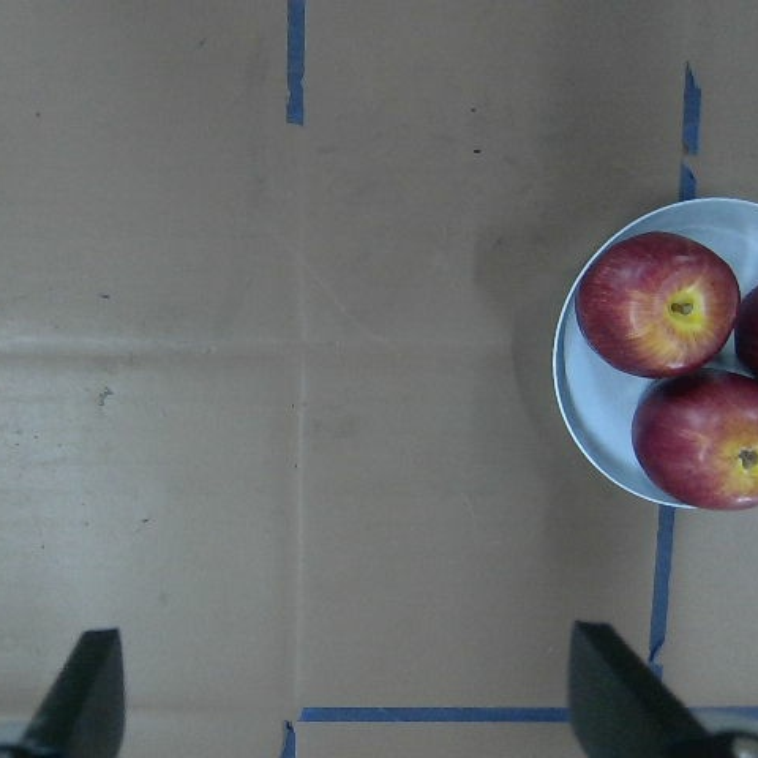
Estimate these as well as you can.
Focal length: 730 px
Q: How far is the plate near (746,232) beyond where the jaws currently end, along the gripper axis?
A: About 289 millimetres
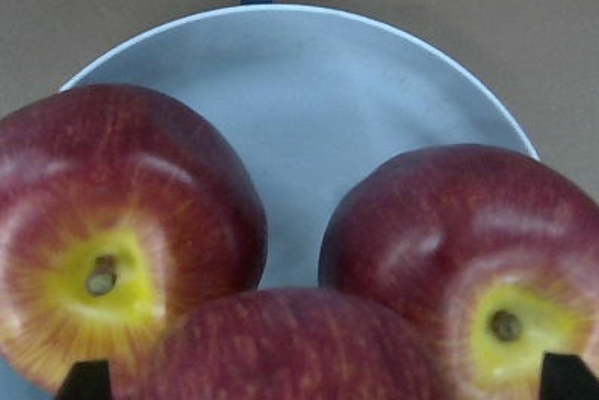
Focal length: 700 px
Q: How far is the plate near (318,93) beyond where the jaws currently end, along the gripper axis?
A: About 65 millimetres
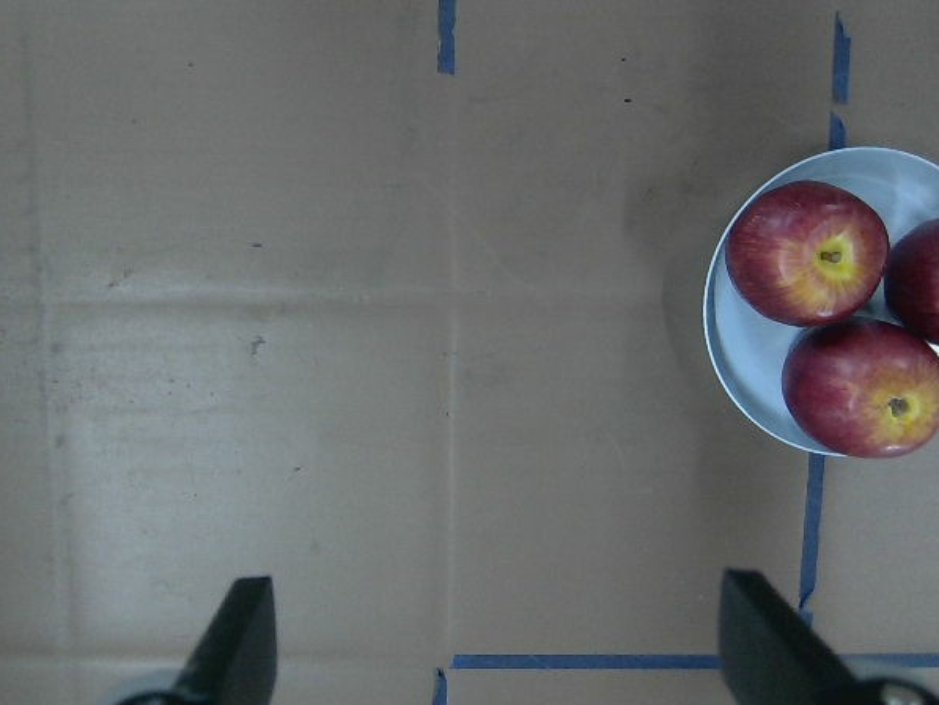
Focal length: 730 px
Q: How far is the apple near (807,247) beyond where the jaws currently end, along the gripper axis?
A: About 226 millimetres
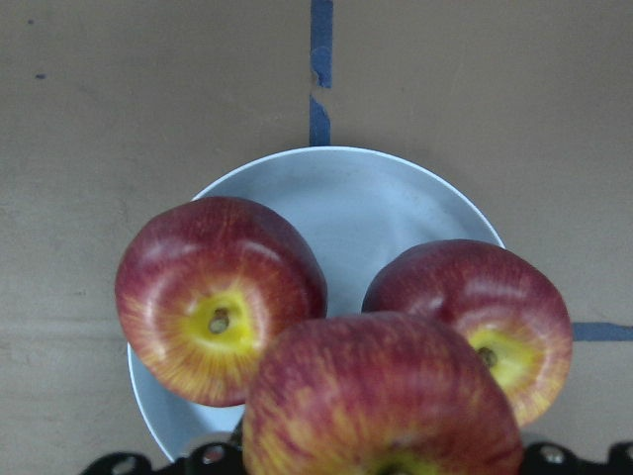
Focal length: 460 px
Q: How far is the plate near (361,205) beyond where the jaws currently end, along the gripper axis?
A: About 63 millimetres
